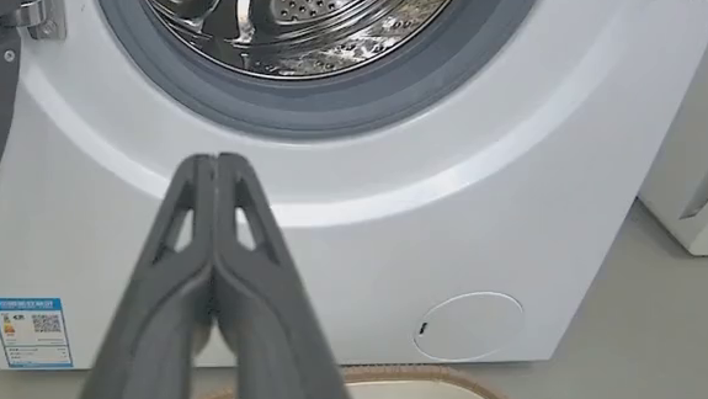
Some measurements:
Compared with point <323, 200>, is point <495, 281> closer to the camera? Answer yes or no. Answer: No
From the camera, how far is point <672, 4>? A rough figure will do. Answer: Approx. 0.48 m
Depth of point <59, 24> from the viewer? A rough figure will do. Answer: Approx. 0.40 m
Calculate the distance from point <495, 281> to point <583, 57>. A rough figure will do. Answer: Approx. 0.23 m
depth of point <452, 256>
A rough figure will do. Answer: Approx. 0.60 m
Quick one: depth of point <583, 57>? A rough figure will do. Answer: Approx. 0.51 m
